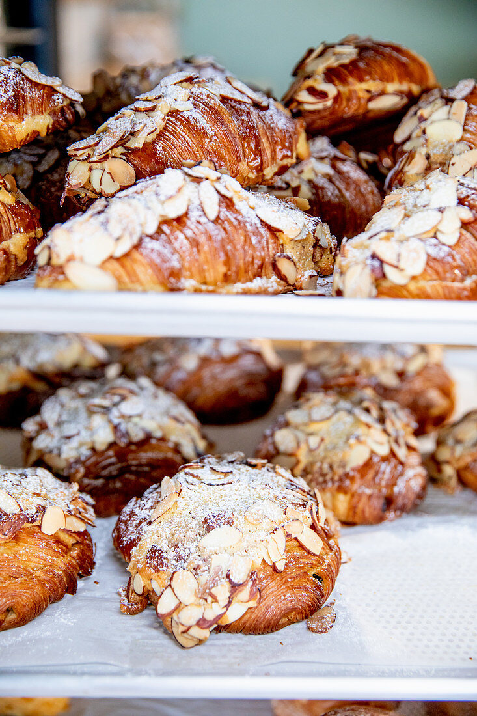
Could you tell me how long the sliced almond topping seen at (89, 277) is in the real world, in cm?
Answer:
close to 2.5 cm
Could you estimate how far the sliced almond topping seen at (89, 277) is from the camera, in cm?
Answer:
Somewhere near 39.2 cm.
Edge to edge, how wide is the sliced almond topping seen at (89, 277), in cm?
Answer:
The sliced almond topping seen at (89, 277): about 1.1 cm.
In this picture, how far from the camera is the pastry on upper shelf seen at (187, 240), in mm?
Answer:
Approximately 408 mm.
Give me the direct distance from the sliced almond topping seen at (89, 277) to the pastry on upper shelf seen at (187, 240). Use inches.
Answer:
I'd say 2.0 in.
